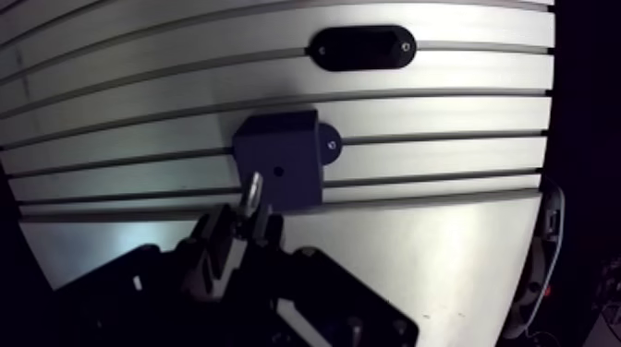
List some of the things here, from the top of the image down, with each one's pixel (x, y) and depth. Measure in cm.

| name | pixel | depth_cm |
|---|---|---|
| black oval plate | [373, 47] | 31.9 |
| dark purple block | [284, 149] | 31.2 |

